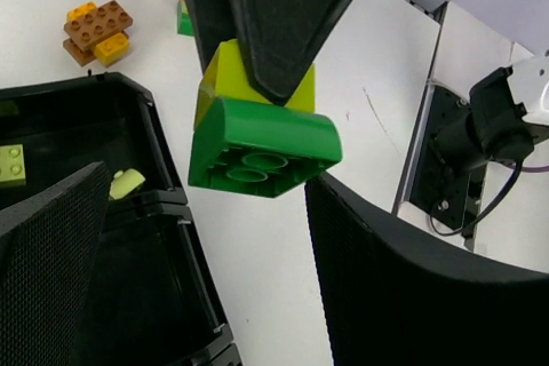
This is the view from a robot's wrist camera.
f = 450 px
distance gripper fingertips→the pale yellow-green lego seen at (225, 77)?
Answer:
Roughly 3.6 cm.
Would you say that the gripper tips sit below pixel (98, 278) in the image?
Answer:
No.
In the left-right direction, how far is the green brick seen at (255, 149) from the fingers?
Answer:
1.5 cm to the right.
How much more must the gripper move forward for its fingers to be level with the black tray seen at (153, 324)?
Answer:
Roughly 2.7 cm.
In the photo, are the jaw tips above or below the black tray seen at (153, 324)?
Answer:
Above.
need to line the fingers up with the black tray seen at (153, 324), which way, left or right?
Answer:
Left.
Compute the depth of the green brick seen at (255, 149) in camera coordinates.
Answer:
Roughly 11.5 cm.
